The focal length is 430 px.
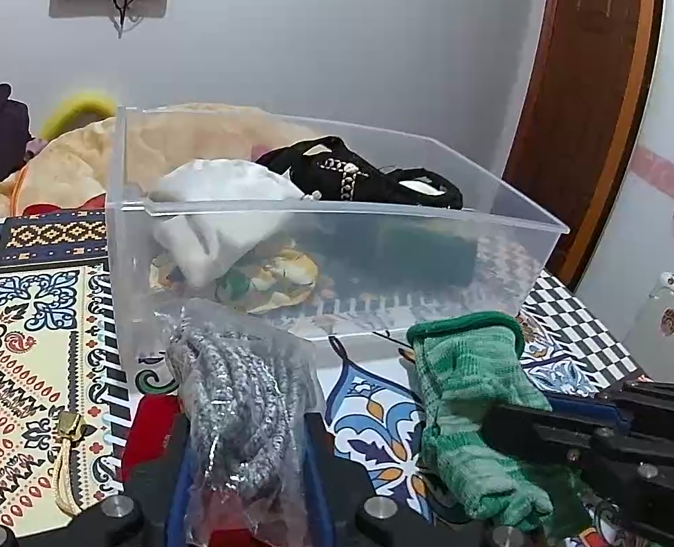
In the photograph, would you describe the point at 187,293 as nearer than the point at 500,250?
Yes

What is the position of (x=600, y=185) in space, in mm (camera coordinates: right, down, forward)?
(914, -316, 1231)

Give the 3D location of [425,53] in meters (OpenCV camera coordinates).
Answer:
(0.460, -1.040, 1.808)

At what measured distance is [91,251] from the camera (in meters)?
0.230

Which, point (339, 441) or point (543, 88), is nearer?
point (339, 441)

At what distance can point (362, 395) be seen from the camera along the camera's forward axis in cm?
18.6

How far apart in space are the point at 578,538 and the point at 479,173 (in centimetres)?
25.2

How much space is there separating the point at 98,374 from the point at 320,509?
0.126m

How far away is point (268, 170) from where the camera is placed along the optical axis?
0.799 feet

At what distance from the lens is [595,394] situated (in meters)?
0.235

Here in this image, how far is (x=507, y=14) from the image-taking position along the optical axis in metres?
1.891

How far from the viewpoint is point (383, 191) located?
256mm

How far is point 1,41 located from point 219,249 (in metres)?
1.567

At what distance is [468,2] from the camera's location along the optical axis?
1.755 m

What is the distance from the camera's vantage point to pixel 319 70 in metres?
1.636

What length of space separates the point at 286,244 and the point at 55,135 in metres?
1.530

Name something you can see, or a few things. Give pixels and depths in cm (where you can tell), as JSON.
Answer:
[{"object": "clear plastic bin", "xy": [320, 211]}, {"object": "beige blanket", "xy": [85, 156], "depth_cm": 66.9}, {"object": "black garment", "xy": [360, 178], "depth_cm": 25.6}, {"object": "gold tassel", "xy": [66, 460], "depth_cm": 11.8}, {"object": "white cloth", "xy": [216, 211], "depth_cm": 14.1}]

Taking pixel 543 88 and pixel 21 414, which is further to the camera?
pixel 543 88
